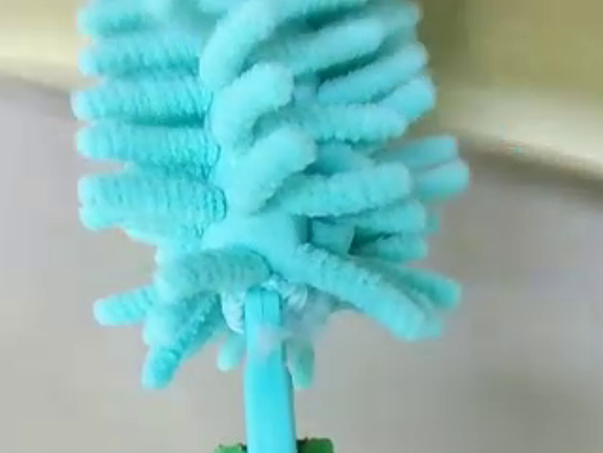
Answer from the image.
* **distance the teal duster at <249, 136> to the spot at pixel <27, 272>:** 41 cm
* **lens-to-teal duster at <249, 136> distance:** 11 cm
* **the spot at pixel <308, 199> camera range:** 11 cm
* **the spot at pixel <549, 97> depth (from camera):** 20 cm
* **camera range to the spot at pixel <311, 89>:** 12 cm
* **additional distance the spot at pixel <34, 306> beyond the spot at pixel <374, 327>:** 9 cm
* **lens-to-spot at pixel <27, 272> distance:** 47 cm
